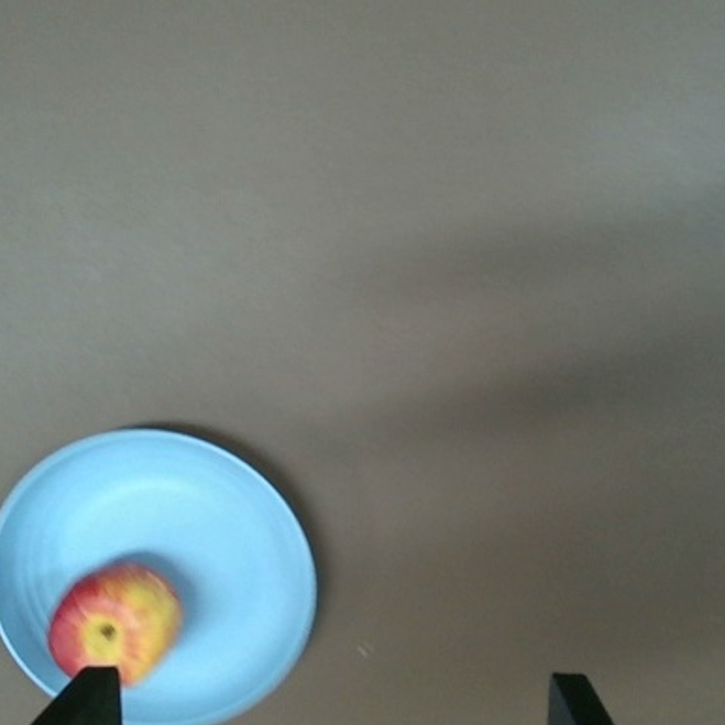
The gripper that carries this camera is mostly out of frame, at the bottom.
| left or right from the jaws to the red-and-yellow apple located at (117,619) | Left |
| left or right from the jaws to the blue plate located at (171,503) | Left |
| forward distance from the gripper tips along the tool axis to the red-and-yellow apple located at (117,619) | 10 in |
